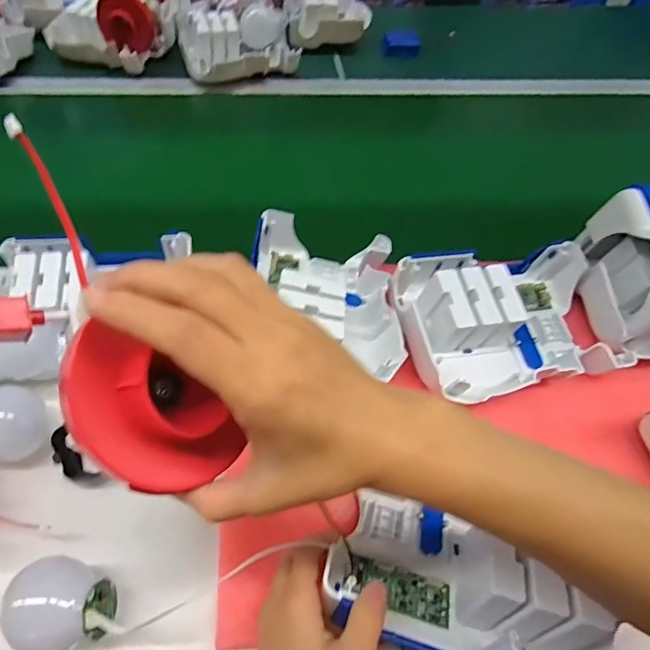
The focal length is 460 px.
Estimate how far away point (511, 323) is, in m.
0.390
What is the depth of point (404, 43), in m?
0.835
